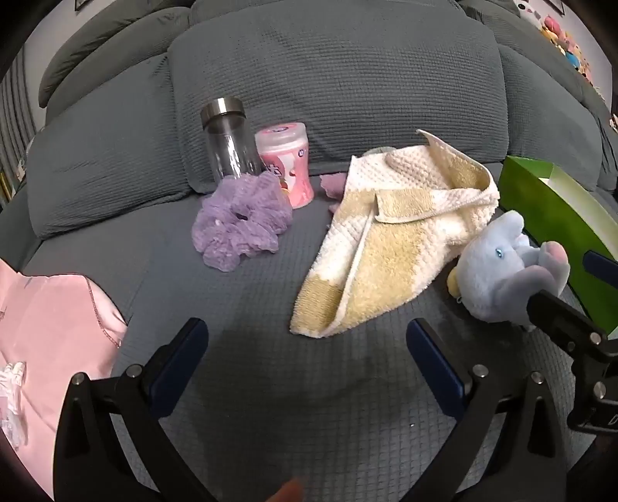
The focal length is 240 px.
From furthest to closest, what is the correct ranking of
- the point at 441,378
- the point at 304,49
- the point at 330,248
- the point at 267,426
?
the point at 304,49 → the point at 330,248 → the point at 267,426 → the point at 441,378

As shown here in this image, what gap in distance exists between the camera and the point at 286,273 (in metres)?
0.224

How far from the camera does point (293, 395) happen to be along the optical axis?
139 mm

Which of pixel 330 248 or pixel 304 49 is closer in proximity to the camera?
pixel 330 248

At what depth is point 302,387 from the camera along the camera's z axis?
0.143 meters

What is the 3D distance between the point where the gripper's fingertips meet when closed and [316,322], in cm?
4.1

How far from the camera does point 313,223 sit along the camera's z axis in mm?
279

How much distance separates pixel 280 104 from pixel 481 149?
1.256 feet

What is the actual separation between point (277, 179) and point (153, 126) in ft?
0.952

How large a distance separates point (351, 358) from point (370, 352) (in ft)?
0.047

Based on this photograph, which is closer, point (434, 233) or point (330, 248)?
point (434, 233)

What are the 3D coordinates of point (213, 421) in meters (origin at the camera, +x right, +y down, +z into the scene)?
(-0.068, 0.120, 0.126)

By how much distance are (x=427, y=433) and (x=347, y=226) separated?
0.186 meters

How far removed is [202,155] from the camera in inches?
14.36

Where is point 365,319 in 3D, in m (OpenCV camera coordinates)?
(0.042, 0.049, 0.162)

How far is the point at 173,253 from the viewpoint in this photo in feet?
0.909

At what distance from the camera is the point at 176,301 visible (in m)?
0.215

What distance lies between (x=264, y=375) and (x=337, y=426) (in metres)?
0.064

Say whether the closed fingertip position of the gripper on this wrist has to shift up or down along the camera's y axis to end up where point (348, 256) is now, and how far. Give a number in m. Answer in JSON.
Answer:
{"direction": "up", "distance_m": 0.031}

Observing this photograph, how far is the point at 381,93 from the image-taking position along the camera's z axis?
11.29 inches

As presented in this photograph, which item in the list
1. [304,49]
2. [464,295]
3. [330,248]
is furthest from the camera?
[304,49]

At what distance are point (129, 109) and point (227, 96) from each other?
215mm

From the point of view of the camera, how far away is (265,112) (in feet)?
1.037

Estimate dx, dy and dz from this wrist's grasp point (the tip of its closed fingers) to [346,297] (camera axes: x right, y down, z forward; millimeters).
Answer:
(26, -4, 27)

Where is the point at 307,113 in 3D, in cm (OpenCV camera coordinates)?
(-0.1, -20.9, 31.3)

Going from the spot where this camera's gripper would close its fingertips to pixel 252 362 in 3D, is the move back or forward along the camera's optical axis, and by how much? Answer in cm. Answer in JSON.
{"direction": "forward", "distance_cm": 3.1}
